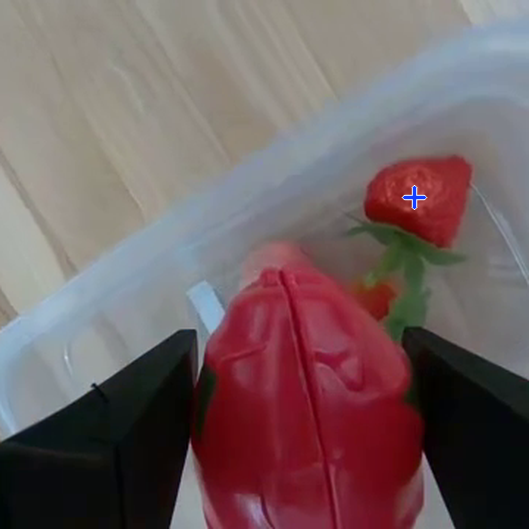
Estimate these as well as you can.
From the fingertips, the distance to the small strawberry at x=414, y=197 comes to 62 mm.
